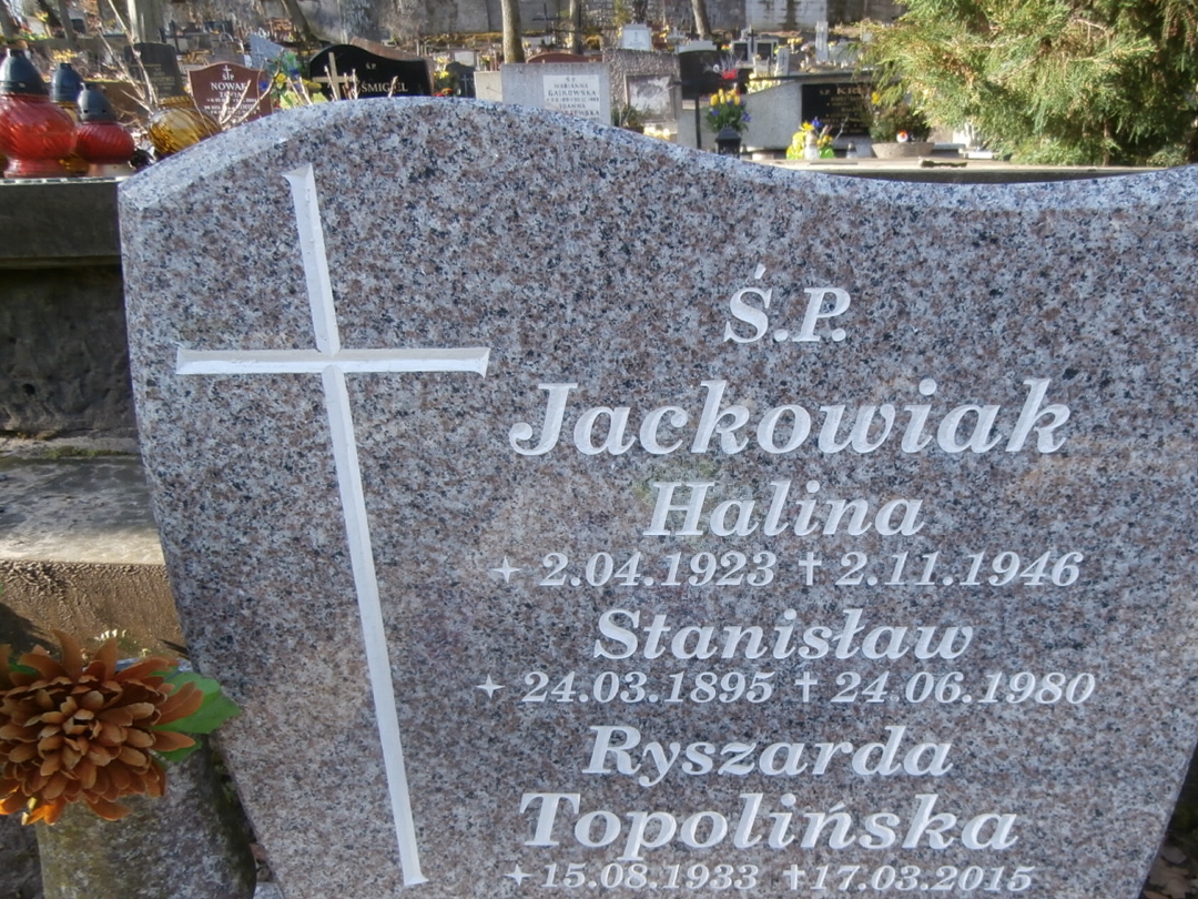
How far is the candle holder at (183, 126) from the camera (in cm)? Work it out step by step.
Opposite edges: (155, 153), (218, 124)
Physical size ≈ 14.7 cm
Size in the image = √((218 - 155)² + (153 - 124)²) = 69 px
Focal length ≈ 980 px
Distance = focal length × physical size / size in the image = 980 × 14.7 / 69 = 208.8 cm
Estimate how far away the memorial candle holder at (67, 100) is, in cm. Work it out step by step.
Opposite edges: (65, 62), (71, 176)
Physical size ≈ 22.0 cm
Size in the image = √((71 - 65)² + (176 - 62)²) = 114 px
Distance = focal length × physical size / size in the image = 980 × 22.0 / 114 = 189.1 cm
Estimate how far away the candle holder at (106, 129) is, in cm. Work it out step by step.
Opposite edges: (84, 86), (132, 172)
Physical size ≈ 18.2 cm
Size in the image = √((132 - 84)² + (172 - 86)²) = 98 px
Distance = focal length × physical size / size in the image = 980 × 18.2 / 98 = 182.0 cm
